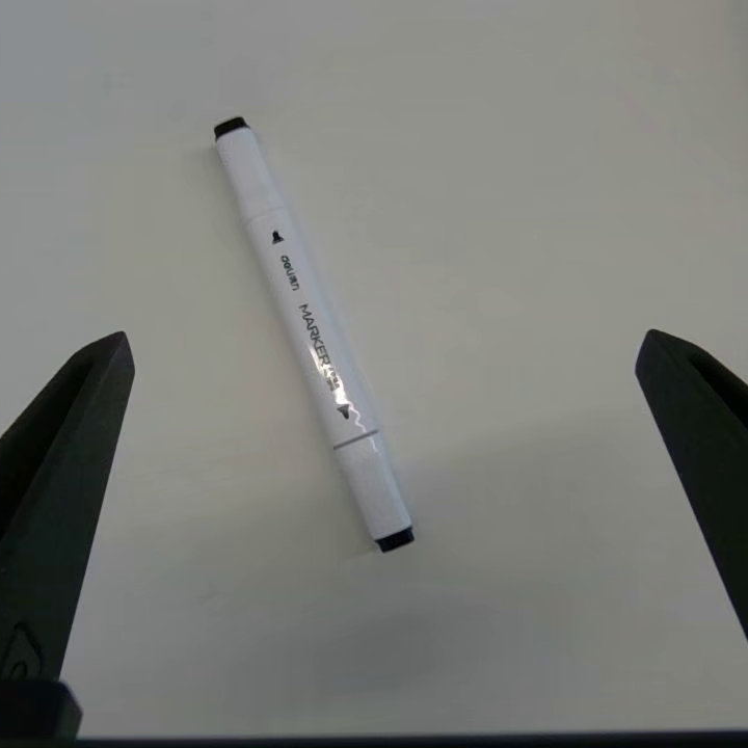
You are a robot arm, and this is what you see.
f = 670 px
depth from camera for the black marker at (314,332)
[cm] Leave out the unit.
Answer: 21.7
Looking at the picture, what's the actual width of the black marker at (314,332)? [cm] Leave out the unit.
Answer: 1.7
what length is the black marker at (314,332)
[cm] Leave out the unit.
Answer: 15.3
